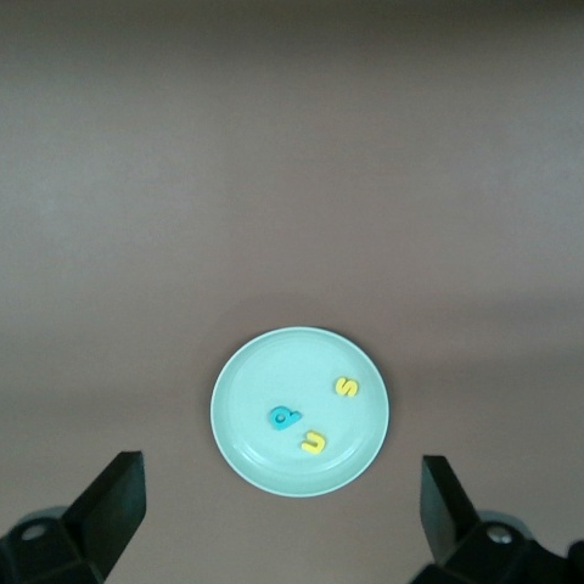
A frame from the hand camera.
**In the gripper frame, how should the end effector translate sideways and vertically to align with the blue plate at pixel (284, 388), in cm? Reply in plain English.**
The gripper should go 2.5 cm left and 9.2 cm down.

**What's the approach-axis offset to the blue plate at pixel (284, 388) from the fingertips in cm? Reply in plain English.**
36.9 cm forward.

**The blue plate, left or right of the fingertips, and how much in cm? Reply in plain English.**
2.5 cm left, roughly.

